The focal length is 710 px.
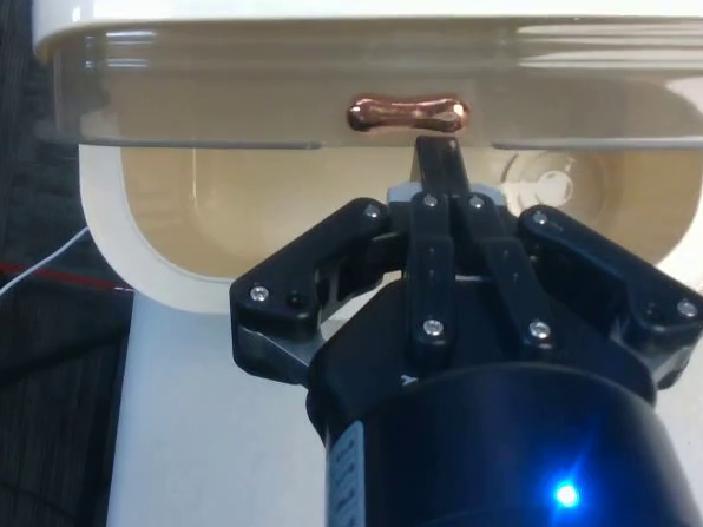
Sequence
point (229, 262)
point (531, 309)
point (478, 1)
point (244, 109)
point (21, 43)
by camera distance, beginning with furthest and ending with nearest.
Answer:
point (21, 43), point (229, 262), point (244, 109), point (478, 1), point (531, 309)

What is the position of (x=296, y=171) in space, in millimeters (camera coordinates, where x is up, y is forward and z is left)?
(67, 525, 40)

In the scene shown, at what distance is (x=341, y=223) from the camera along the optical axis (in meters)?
0.186

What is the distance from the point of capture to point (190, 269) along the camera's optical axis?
40.1 cm

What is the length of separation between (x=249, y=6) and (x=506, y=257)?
0.460ft

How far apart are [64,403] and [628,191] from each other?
1231 mm

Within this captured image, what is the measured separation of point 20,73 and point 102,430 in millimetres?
676

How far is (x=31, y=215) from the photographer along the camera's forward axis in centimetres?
135.6

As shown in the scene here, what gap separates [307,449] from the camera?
0.540m

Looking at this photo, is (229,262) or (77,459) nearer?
(229,262)

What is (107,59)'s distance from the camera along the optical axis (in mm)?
267

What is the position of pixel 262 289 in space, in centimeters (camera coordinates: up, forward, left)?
(-0.6, 16.5, 2.1)

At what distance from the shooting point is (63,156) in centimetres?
134.0

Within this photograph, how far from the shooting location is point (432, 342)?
0.139 metres

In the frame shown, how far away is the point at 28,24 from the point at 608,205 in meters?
1.200

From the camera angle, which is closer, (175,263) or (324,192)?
(175,263)

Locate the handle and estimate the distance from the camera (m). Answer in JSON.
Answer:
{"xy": [408, 113], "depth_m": 0.261}

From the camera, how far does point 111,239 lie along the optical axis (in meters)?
0.391
